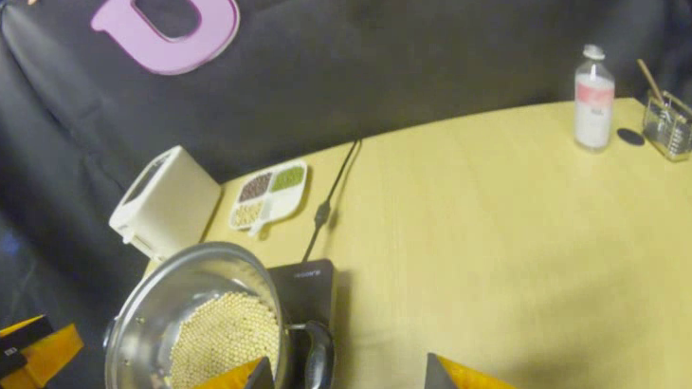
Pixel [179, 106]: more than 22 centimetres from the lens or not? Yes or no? yes
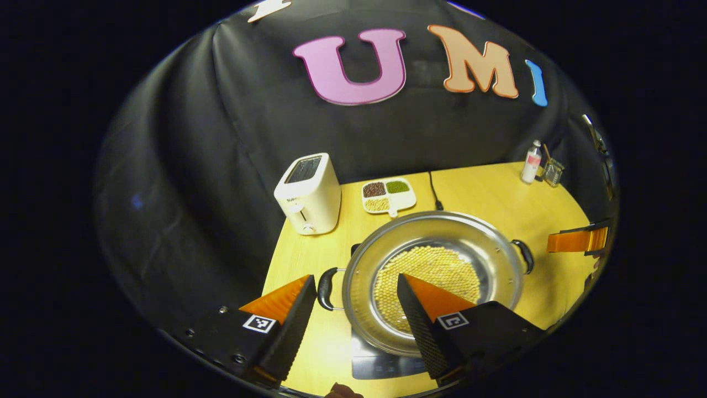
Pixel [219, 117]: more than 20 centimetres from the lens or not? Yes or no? yes
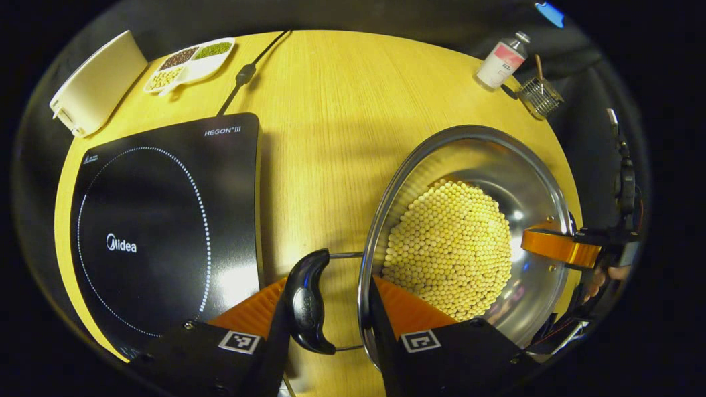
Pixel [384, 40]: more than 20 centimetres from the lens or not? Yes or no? yes
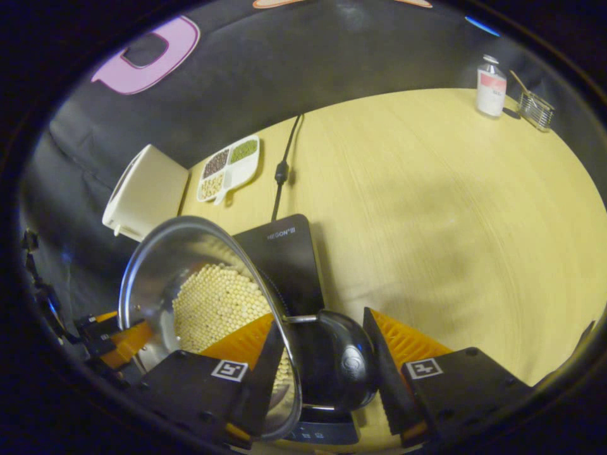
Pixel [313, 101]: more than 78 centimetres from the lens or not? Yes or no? no
